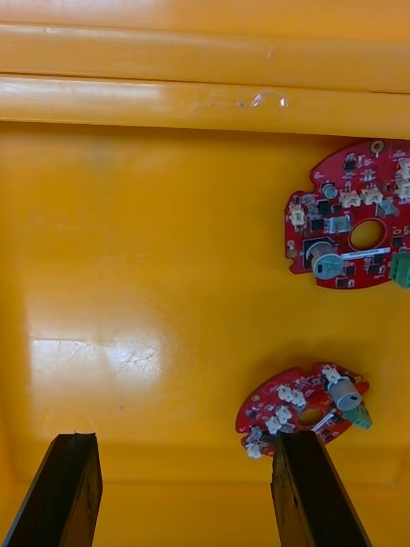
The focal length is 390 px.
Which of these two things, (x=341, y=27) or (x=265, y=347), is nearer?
(x=341, y=27)

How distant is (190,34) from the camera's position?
0.414 ft

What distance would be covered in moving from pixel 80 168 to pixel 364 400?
24.3 cm

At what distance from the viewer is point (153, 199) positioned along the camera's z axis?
0.211 m

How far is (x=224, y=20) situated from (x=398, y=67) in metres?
0.086

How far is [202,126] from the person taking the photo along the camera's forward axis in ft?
0.450

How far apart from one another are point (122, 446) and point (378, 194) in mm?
243

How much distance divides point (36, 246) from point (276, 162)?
141 mm

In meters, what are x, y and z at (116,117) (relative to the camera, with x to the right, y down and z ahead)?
(-0.031, -0.055, 0.134)

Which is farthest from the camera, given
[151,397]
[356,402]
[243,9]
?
[151,397]

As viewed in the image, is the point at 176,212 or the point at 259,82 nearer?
the point at 259,82

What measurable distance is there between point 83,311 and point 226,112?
0.156 metres

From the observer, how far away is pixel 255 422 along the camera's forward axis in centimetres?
26.9

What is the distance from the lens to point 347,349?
26.3cm

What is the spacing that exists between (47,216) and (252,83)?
0.136m

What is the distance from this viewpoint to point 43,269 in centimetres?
22.7

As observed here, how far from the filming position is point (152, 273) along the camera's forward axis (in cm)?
23.1

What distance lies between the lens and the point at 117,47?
125mm

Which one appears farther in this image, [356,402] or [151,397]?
[151,397]

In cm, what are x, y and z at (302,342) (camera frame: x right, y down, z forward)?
(6.3, 4.5, 25.9)

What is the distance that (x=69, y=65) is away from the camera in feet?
0.416

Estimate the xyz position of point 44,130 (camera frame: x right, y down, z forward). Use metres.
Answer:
(-0.081, -0.073, 0.193)

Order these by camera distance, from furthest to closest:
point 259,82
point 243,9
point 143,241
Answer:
point 143,241, point 243,9, point 259,82
